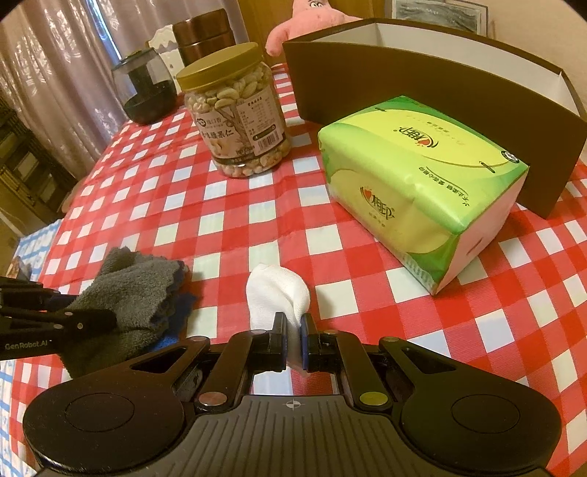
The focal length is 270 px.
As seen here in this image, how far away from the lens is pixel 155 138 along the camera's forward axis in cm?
43.8

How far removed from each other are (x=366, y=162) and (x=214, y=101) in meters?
0.166

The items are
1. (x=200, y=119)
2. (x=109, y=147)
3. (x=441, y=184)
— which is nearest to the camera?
(x=441, y=184)

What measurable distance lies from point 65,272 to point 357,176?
0.376 meters

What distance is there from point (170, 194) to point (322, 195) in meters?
0.193

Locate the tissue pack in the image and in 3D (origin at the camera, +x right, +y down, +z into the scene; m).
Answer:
(418, 179), at (0.069, -0.041, 0.137)

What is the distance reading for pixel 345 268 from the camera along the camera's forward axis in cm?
21.0

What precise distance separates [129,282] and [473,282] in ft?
0.897

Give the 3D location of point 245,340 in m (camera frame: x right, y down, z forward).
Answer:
(-0.017, 0.032, 0.095)

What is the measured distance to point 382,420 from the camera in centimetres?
5.2

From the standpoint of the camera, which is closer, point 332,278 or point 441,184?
point 441,184

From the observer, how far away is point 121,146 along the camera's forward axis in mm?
463

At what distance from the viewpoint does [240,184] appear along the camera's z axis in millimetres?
304

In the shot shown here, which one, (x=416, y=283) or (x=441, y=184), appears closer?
(x=441, y=184)

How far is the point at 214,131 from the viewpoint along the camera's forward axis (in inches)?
10.12

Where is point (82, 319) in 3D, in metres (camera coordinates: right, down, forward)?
(-0.156, 0.049, 0.155)

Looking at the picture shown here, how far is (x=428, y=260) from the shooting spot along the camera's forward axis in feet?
0.517

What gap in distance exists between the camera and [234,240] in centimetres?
25.3
